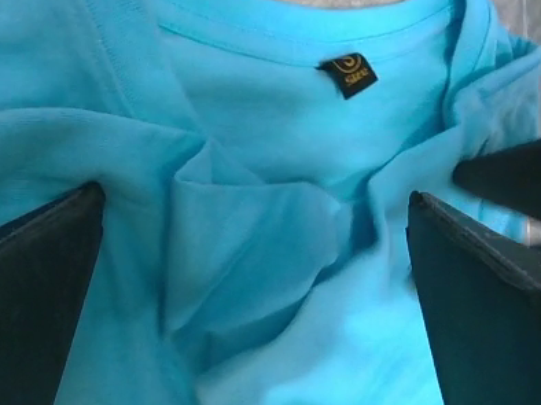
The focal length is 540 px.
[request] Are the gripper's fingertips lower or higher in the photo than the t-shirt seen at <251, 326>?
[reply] higher
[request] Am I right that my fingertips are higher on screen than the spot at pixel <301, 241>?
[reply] yes
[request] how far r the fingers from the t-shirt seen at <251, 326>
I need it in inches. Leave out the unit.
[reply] 2.2
